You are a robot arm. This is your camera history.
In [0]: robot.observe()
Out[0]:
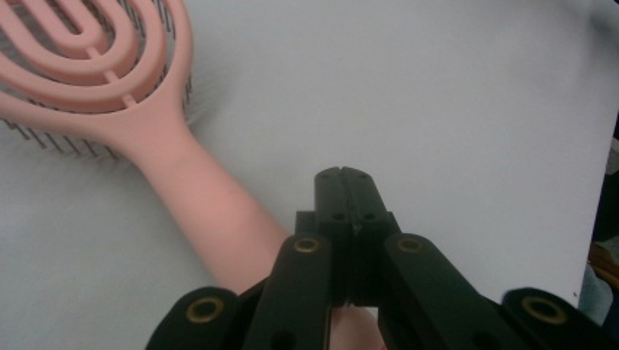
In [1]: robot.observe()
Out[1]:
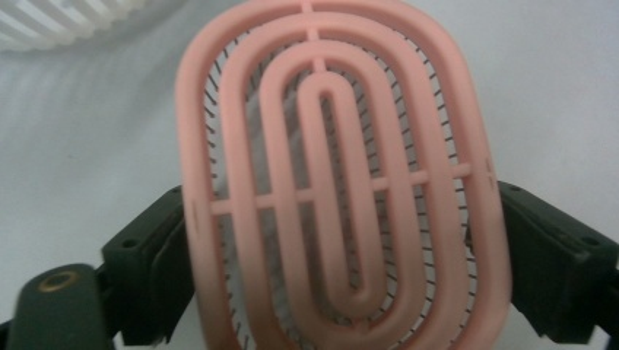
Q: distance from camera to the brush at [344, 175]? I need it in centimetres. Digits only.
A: 7.6
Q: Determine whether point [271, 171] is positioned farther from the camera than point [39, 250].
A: nope
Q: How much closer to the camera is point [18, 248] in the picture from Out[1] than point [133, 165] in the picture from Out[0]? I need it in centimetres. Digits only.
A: 2.2
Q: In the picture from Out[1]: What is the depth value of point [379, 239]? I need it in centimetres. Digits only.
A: 7.2
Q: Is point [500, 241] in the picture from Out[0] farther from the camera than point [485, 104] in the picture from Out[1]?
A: yep
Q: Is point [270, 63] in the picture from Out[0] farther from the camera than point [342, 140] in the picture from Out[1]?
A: yep
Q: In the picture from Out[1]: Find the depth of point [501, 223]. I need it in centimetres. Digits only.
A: 7.1
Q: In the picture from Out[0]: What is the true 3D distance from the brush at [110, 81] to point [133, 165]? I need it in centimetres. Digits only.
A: 4.5
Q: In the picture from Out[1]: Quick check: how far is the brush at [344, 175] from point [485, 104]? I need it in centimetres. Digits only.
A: 7.9
